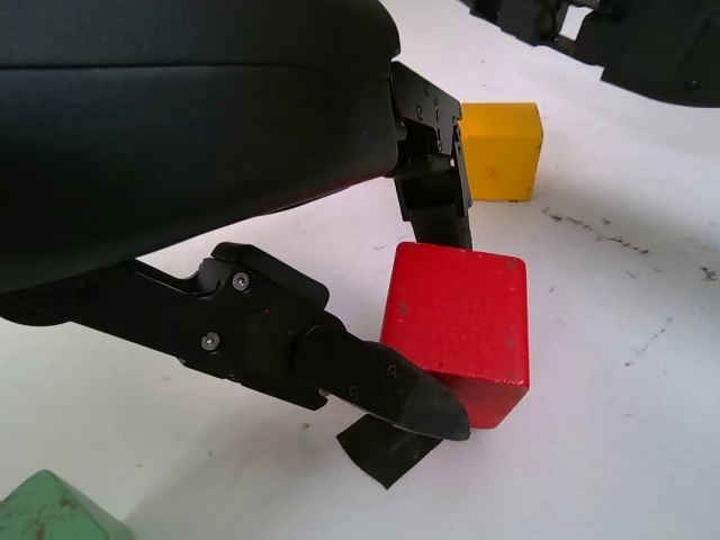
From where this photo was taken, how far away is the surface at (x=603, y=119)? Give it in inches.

It's 14.5 in away.

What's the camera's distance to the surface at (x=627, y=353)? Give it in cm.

Looks like 20.3 cm.

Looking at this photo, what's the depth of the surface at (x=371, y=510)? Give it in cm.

15.9 cm from the camera.

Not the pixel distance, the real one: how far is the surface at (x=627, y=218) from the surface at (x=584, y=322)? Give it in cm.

That's roughly 9.8 cm.

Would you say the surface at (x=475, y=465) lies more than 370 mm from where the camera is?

no

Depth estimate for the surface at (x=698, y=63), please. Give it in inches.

It's roughly 5.4 in from the lens.

